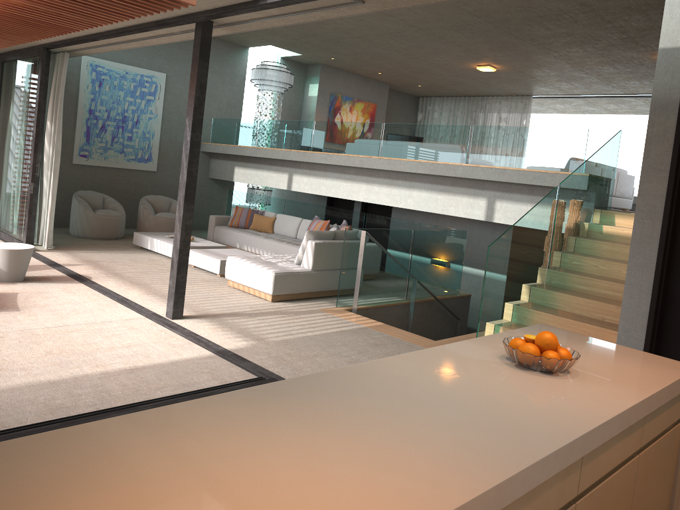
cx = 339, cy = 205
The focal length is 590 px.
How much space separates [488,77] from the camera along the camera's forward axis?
1386 cm

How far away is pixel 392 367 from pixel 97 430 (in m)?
1.13

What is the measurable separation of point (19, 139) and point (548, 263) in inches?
303

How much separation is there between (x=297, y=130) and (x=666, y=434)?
915 centimetres

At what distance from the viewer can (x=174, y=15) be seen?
5.66m

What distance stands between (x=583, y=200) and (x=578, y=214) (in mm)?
189

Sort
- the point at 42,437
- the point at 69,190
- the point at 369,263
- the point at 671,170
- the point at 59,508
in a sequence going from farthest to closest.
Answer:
the point at 69,190 → the point at 369,263 → the point at 671,170 → the point at 42,437 → the point at 59,508

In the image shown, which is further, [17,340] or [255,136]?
[255,136]

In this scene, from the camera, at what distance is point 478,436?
5.63ft

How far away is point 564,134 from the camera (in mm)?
7491

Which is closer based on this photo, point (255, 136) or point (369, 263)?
point (369, 263)

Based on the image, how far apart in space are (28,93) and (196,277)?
379cm

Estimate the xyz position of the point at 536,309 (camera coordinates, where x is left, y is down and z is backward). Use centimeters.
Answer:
(-194, 102, -578)

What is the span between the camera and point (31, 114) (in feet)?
27.9

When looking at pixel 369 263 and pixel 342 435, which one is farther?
pixel 369 263

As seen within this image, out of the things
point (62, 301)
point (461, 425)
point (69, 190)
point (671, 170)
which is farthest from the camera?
point (69, 190)

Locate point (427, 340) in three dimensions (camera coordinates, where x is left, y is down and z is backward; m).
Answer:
(-0.92, 1.41, -6.12)

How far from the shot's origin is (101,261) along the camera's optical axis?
326 inches

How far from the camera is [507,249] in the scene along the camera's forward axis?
5.66 metres

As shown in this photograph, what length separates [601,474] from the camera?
6.72 feet

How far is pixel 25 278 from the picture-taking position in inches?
270

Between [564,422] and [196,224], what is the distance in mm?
12012

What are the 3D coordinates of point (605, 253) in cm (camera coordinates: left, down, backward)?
(-296, 53, -654)
